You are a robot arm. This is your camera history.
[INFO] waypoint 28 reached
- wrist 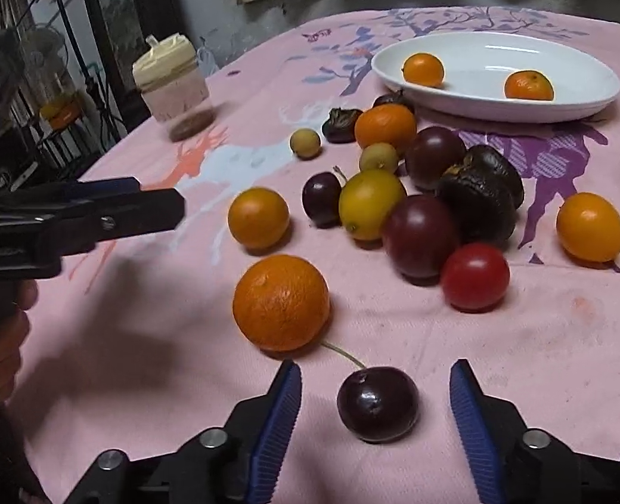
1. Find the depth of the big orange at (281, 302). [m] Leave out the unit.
0.150
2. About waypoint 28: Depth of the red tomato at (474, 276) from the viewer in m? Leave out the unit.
0.140
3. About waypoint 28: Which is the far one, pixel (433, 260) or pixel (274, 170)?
pixel (274, 170)
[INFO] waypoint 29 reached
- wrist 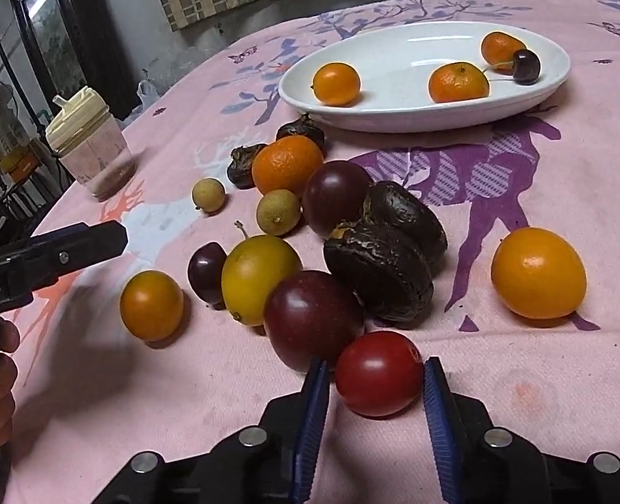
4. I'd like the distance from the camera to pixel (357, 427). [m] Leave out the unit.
0.119
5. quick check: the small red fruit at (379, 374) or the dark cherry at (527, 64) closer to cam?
small red fruit
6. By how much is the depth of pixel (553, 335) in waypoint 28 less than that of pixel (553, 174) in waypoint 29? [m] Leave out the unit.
0.046
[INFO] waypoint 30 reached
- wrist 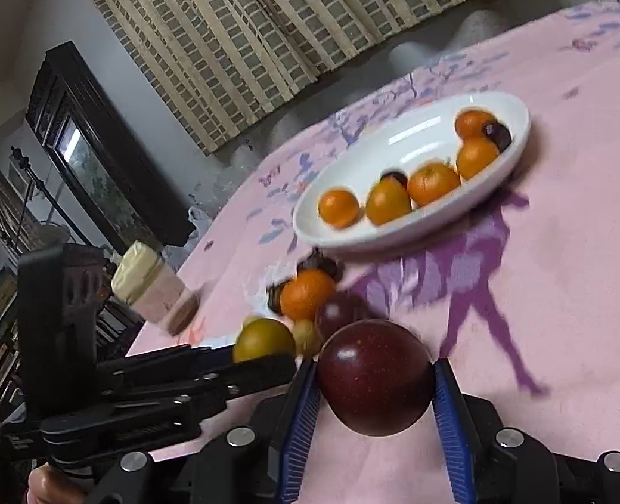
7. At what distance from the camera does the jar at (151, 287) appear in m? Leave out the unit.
0.450
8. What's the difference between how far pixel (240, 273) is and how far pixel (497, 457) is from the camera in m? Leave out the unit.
0.411
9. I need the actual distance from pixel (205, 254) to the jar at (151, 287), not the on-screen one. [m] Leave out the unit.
0.195
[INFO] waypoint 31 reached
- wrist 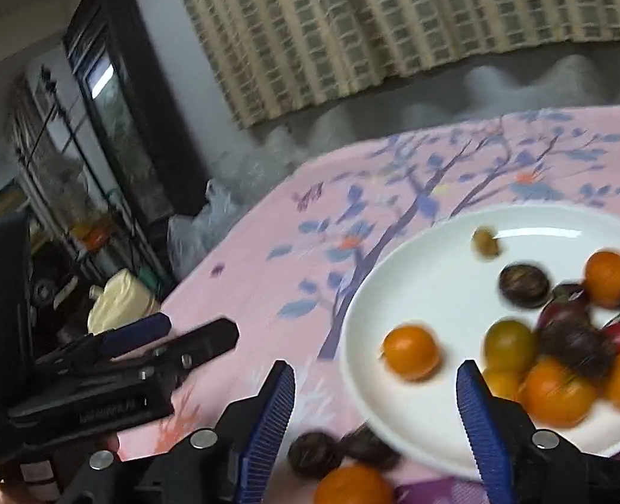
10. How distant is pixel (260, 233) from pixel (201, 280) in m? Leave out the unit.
0.118
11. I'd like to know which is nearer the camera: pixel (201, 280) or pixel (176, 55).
pixel (201, 280)
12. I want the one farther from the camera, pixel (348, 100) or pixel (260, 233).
pixel (348, 100)
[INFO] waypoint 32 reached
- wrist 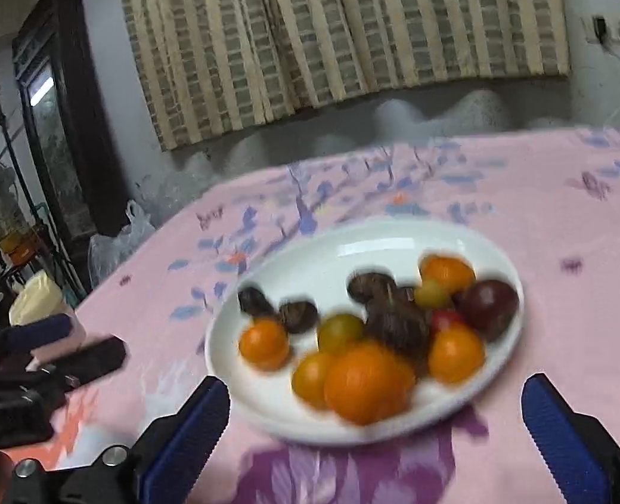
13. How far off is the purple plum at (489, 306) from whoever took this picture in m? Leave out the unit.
0.204
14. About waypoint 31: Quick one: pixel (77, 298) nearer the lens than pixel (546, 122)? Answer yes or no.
no
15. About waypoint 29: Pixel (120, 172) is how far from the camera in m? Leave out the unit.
0.387
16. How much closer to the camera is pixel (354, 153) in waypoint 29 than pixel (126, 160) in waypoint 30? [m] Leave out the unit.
1.351
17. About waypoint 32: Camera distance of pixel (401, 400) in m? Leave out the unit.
0.179
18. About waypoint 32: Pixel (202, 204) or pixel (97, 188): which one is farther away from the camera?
pixel (97, 188)
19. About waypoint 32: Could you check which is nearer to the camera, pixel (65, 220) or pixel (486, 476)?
pixel (486, 476)
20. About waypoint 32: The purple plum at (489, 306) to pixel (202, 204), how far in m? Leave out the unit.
0.655
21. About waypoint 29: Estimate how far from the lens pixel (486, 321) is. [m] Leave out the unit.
0.132
